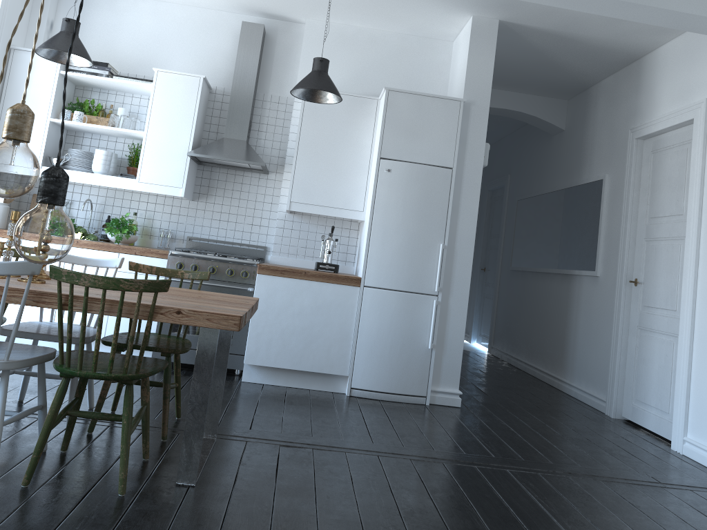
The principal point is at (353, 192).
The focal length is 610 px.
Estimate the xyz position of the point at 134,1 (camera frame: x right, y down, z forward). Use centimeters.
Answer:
(-199, -174, 553)

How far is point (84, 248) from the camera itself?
478 cm

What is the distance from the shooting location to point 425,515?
8.21ft

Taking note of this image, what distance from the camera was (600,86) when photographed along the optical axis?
6.11 m

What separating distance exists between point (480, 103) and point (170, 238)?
2854 millimetres

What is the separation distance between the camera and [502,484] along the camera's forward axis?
3.00 metres

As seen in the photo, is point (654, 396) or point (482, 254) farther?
point (482, 254)

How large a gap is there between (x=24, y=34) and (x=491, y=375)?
552 cm

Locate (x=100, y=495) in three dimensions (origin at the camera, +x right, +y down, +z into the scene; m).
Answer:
(-0.95, 1.14, 2.29)

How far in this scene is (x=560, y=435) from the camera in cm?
417

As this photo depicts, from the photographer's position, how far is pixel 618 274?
17.1 ft

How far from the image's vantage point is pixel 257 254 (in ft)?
17.6

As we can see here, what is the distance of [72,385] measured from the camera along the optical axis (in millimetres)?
2996

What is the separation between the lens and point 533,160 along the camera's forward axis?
7.69 m

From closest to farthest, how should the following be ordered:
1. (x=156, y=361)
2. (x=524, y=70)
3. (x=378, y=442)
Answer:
1. (x=156, y=361)
2. (x=378, y=442)
3. (x=524, y=70)

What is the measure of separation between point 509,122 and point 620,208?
9.79ft

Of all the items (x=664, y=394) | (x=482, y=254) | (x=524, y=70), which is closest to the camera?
(x=664, y=394)

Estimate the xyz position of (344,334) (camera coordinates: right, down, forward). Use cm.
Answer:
(-6, 106, 456)

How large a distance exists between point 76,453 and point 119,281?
936 millimetres

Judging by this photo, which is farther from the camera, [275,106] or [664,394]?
[275,106]

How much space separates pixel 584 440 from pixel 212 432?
2.53m

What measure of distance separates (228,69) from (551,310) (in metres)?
4.16

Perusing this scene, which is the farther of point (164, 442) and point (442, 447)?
point (442, 447)
